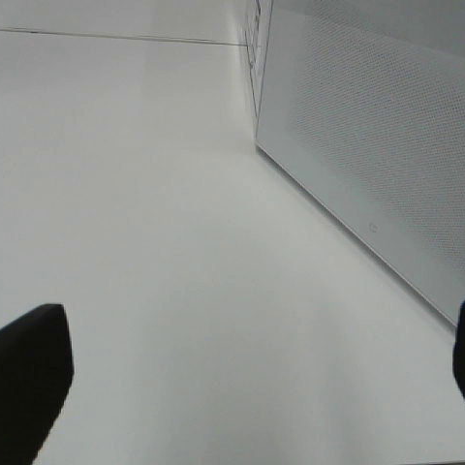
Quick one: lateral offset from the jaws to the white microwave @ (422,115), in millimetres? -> right by 116 millimetres
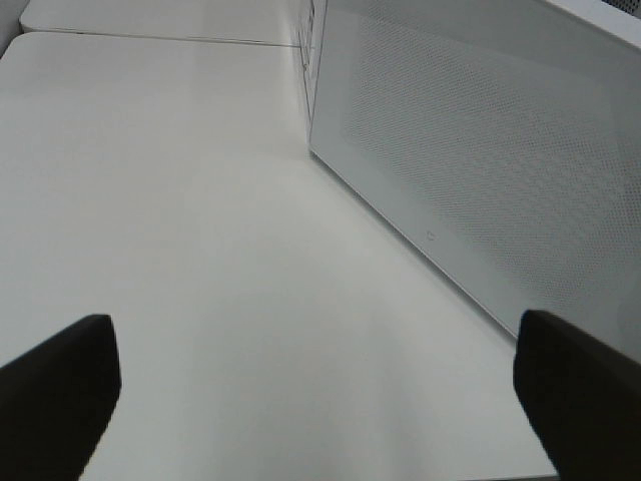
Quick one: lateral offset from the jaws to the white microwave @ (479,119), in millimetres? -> right by 115 millimetres
